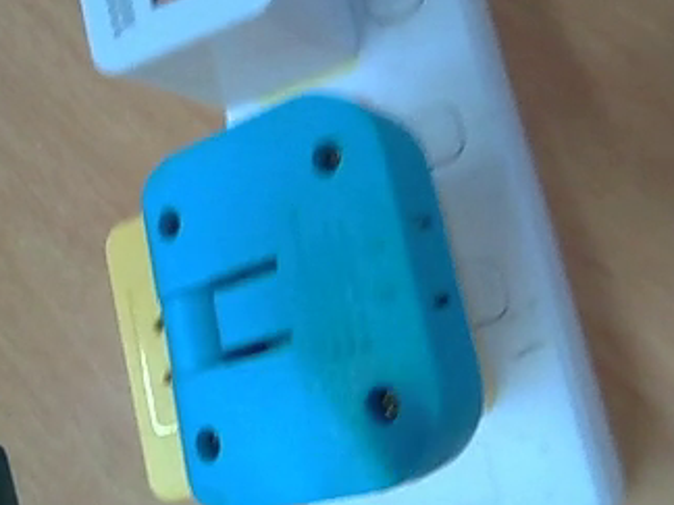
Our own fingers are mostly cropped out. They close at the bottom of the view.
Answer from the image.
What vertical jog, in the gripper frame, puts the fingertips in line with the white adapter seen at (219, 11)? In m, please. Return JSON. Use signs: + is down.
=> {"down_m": -0.030}
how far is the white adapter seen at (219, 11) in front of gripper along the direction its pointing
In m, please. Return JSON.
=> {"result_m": 0.109}
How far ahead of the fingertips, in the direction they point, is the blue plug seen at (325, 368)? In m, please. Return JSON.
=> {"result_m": 0.032}
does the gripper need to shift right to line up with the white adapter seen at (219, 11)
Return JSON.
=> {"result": false}
